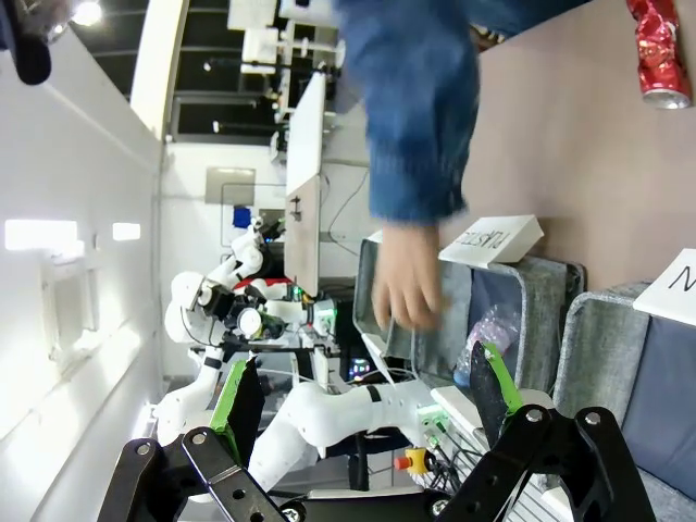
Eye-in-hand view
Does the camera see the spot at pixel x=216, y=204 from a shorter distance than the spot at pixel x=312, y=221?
no

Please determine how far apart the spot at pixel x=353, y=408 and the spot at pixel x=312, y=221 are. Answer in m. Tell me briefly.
My estimate is 1.30 m.

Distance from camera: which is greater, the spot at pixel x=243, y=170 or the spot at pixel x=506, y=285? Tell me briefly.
The spot at pixel x=243, y=170 is more distant.

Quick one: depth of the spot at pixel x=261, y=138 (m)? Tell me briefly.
It's roughly 5.81 m from the lens.

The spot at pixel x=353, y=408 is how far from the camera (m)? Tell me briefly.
Around 0.89 m.

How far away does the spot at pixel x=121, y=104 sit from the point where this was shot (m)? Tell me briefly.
Approximately 3.40 m.

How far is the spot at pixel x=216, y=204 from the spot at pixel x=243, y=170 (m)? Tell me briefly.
Somewhere around 0.66 m.

